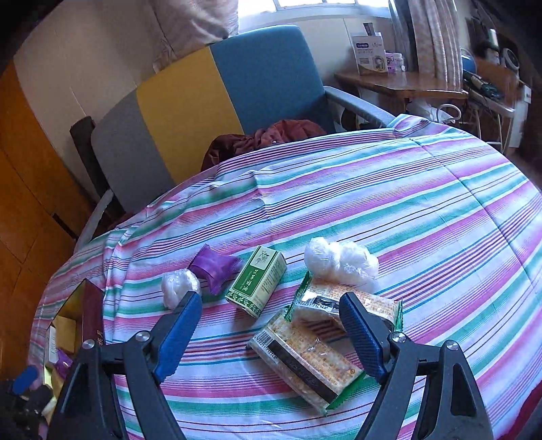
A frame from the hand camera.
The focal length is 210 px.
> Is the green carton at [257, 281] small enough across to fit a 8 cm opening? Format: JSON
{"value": true}
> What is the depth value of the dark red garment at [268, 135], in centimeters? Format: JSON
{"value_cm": 47.5}
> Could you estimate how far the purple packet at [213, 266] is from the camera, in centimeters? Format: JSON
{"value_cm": 23.6}
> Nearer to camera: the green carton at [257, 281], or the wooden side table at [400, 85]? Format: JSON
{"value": "green carton"}
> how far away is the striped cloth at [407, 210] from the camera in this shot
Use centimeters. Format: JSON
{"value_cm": 23.1}
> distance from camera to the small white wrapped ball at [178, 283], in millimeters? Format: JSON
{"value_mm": 221}
